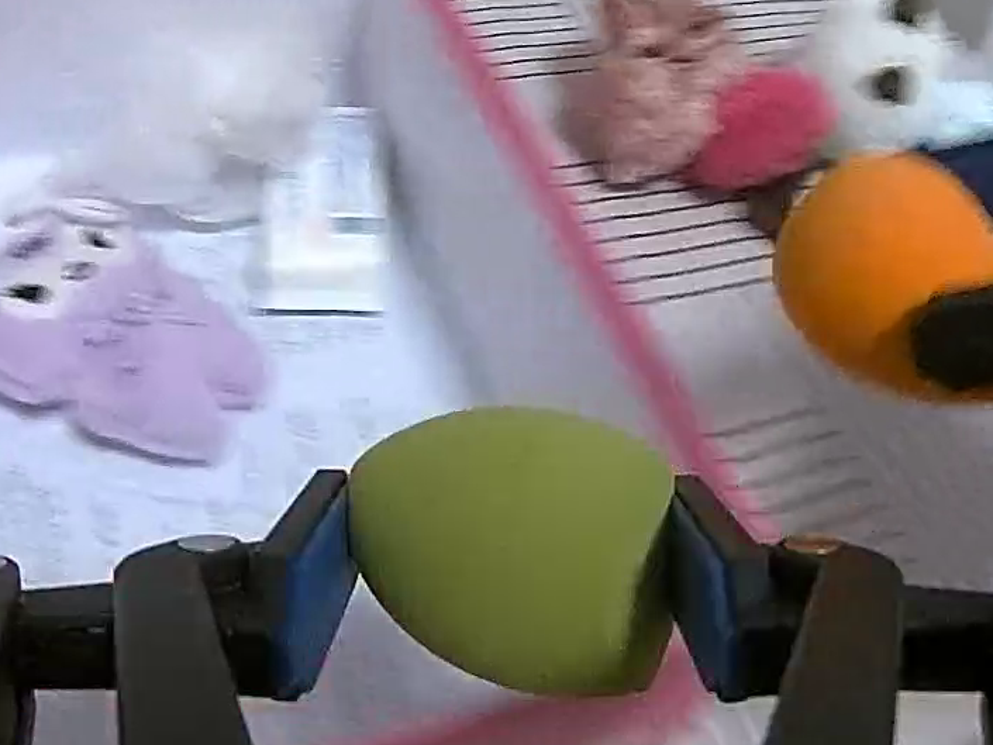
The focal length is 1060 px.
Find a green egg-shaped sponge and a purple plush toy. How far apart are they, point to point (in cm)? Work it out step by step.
Green egg-shaped sponge: pixel (500, 530), depth ≈ 13.3 cm
Purple plush toy: pixel (78, 314), depth ≈ 29.5 cm
Offset across the image ≈ 12.6 cm
Depth offset = 29.5 - 13.3 = 16.2 cm
Distance = √(offset across the image² + depth offset²) = √(12.6² + 16.2²) = 20.5 cm
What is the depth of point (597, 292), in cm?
24.4
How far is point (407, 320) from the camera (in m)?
0.358
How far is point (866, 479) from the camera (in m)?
0.339
